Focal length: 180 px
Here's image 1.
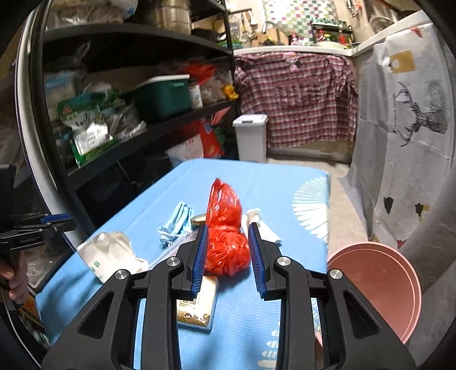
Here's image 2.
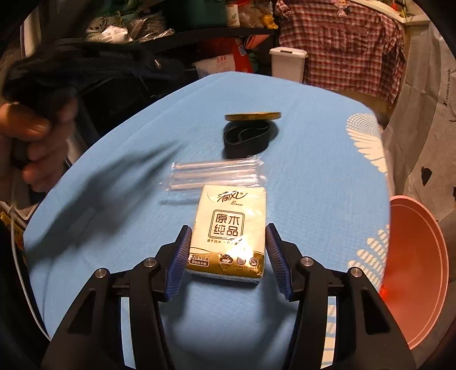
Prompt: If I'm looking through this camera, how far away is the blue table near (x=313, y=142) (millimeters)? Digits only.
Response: 215

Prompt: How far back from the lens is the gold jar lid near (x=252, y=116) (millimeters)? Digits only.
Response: 194

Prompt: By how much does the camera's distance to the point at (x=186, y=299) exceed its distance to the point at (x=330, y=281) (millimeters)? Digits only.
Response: 49

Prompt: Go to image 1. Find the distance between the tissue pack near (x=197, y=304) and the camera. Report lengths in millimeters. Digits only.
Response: 169

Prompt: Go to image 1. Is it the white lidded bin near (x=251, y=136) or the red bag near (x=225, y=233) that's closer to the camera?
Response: red bag

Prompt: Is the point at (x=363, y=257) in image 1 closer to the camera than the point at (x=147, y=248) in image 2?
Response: no

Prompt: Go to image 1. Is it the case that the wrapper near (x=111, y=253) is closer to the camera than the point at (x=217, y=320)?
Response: no

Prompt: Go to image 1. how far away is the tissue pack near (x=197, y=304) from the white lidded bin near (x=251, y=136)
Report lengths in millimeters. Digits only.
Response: 986

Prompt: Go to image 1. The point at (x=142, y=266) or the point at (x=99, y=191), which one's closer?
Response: point at (x=142, y=266)

